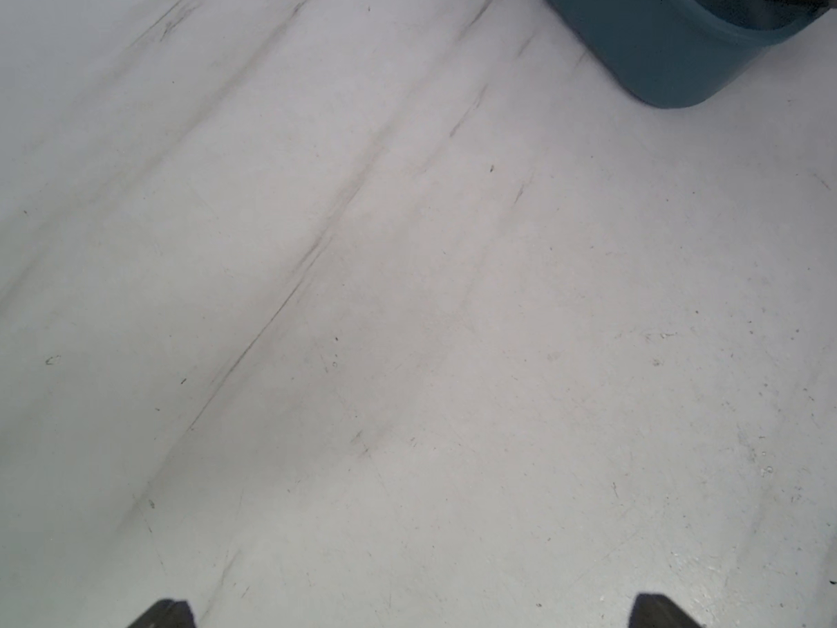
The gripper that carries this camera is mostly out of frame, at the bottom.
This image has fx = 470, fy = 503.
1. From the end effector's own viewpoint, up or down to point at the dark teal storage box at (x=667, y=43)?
Up
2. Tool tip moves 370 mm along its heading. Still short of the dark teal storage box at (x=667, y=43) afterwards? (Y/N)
N
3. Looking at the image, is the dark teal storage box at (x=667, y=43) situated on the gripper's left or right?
Right
